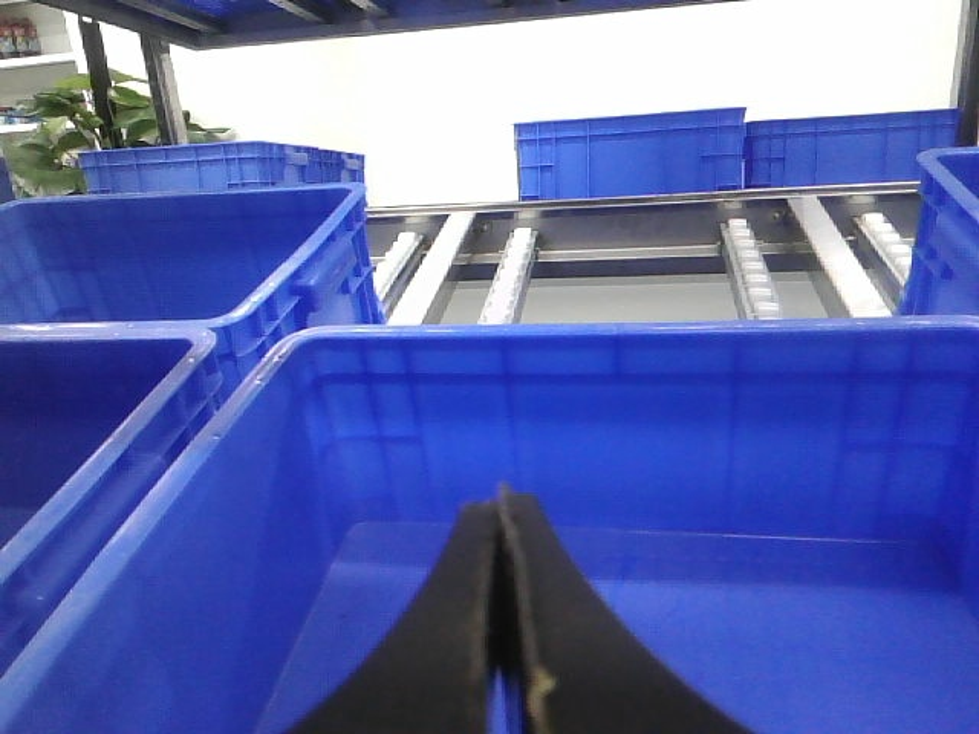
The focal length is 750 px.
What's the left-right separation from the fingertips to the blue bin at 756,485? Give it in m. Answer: right by 0.170 m
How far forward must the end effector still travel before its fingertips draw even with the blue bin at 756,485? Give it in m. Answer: 0.331 m
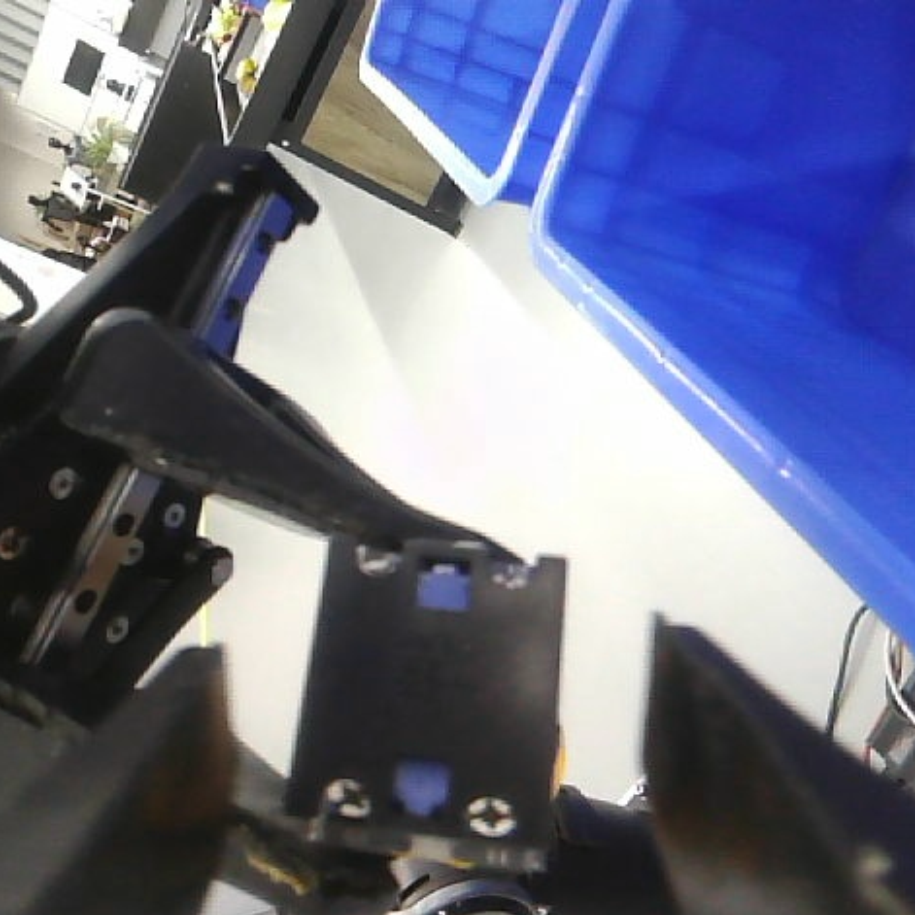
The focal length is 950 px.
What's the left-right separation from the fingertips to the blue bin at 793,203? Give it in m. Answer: right by 0.164 m
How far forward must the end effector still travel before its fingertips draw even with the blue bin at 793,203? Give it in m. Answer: 0.349 m
